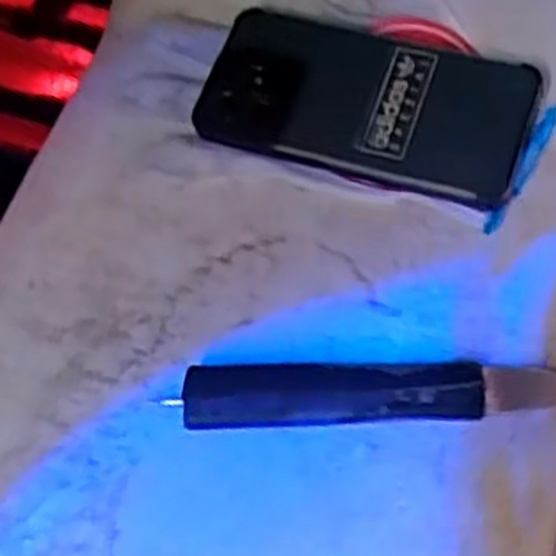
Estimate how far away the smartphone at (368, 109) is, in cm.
47.7
